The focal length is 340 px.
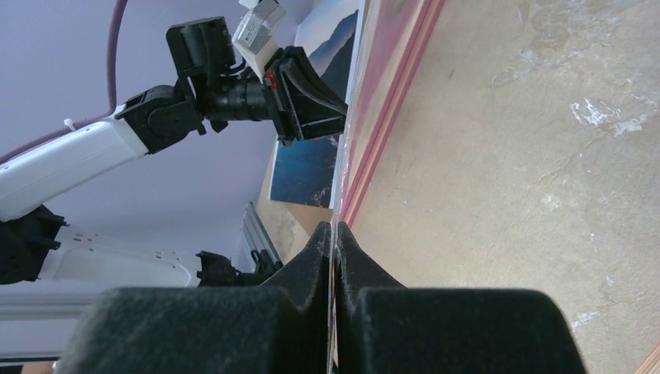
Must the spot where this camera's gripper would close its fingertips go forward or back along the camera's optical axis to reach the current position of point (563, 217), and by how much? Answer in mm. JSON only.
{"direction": "forward", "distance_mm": 77}

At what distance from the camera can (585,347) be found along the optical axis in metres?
0.204

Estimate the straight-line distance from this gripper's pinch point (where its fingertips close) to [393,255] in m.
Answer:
0.235

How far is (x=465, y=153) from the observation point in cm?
30.5

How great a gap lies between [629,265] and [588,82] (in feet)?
0.394

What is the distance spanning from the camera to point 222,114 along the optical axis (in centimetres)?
41.8

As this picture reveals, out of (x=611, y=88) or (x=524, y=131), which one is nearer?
(x=611, y=88)

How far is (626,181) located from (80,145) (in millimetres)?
499

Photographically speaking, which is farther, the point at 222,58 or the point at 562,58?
the point at 222,58

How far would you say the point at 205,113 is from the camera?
421 mm

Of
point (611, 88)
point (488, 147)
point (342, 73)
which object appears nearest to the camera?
point (611, 88)

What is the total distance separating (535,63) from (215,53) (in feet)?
1.054

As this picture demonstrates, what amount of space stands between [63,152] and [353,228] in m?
0.350

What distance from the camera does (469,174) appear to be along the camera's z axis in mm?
297

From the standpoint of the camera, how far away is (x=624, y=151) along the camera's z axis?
20.2cm

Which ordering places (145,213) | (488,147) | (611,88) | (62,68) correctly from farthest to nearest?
(145,213) > (62,68) > (488,147) > (611,88)

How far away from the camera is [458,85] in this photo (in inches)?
12.71

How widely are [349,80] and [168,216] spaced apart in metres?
0.554

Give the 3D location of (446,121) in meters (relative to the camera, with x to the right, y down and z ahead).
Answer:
(0.108, -0.070, 0.331)

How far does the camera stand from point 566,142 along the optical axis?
23.1 centimetres

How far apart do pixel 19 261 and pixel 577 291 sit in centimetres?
56.6

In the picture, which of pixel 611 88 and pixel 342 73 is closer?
pixel 611 88

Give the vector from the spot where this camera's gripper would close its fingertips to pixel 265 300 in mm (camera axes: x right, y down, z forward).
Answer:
(-6, -4, -116)

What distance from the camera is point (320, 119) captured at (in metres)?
0.407

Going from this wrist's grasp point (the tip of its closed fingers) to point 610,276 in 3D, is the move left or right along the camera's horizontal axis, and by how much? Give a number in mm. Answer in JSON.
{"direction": "right", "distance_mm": 165}

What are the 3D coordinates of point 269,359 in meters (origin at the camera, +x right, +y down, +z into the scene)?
(-0.006, 0.015, 0.031)

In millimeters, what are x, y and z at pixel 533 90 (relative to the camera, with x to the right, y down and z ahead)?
(152, -78, 258)
